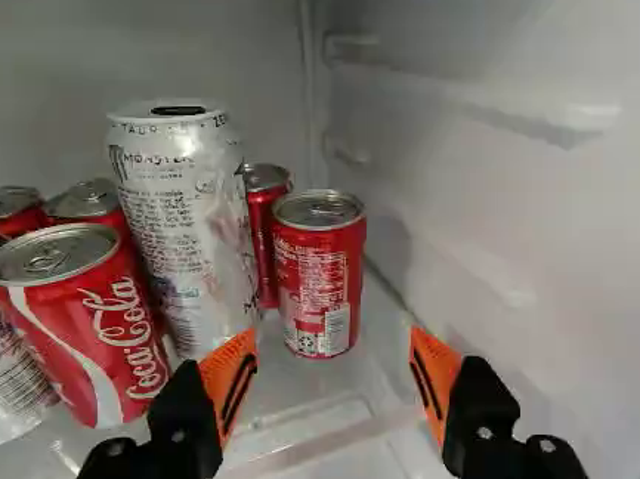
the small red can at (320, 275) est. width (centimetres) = 5.4
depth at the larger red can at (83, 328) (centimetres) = 16.0
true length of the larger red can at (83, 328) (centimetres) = 11.0
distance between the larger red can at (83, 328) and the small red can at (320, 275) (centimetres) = 11.9
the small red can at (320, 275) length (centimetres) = 11.2
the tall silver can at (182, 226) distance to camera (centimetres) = 18.0
